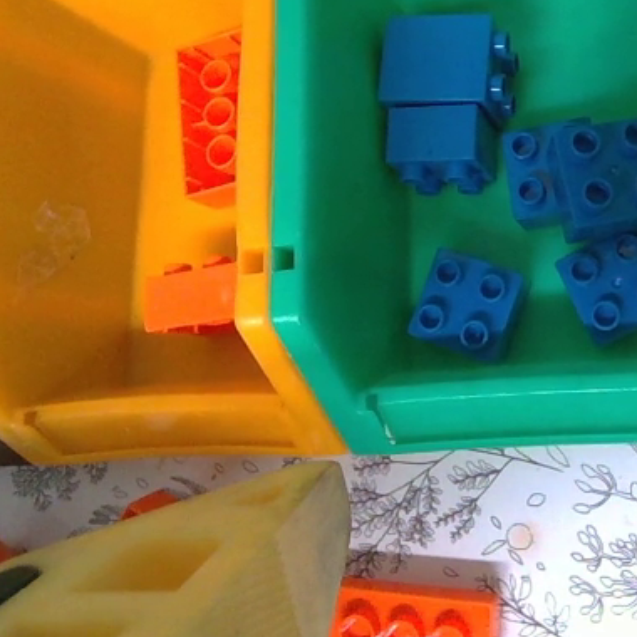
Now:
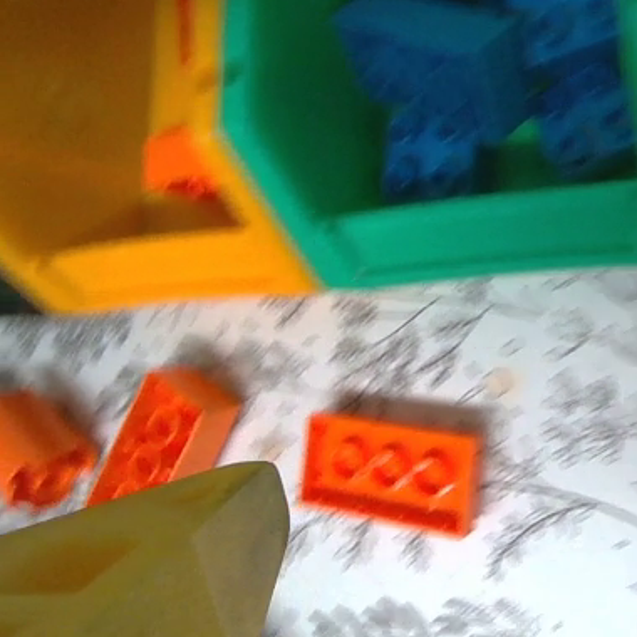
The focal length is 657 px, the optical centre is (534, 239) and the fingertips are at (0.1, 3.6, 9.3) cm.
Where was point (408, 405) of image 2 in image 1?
[425, 558]
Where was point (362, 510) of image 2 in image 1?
out of view
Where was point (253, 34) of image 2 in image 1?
[306, 223]
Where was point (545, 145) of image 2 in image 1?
[580, 308]
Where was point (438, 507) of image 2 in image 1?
out of view
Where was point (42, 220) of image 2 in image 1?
[31, 367]
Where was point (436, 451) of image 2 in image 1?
[453, 615]
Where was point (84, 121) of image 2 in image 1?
[75, 251]
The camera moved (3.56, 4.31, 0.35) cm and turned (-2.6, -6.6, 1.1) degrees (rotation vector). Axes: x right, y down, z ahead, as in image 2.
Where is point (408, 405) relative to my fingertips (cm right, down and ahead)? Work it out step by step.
In image 1: (425, 558)
Lens distortion: small
With the camera's turn undone = (425, 558) rotated by (2.6, 6.6, -1.1) degrees = (509, 520)
Disparity in y = 520 - 405 = 115 px
Pixels from centre = 520 - 239 = 281 px
Depth = (focal length * move down - pixels from centre * move ahead) / disparity = (657 * 4.31 - 281 * 0.35) / 115 = (2831.67 - 98.35) / 115 = 2733.32 / 115 = 23.8 cm
Right of the camera = (x - centre x) * depth / focal length = (408 - 534) * 23.8 / 657 = -4.6 cm
Down from the camera = (y - centre y) * depth / focal length = (405 - 239) * 23.8 / 657 = 6.0 cm
Offset = (right, down, depth) - fingertips = (-4.6, 6.0, 23.8) - (0.1, 3.6, 9.3) = (-4.7, 2.4, 14.5) cm
If I closed now, would that point be between the fingertips? no
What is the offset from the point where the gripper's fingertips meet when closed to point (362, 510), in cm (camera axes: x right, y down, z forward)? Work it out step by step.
In image 1: out of view, so can't triangulate
Estimated depth: about 22.0 cm
Right of the camera = (x - centre x) * depth / focal length = (362 - 534) * 22.0 / 657 = -5.8 cm
Down from the camera = (y - centre y) * depth / focal length = (510 - 239) * 22.0 / 657 = 9.1 cm
Offset = (right, down, depth) - fingertips = (-5.8, 9.1, 22.0) - (0.1, 3.6, 9.3) = (-5.9, 5.5, 12.7) cm
If I closed now, would that point be between the fingertips? no
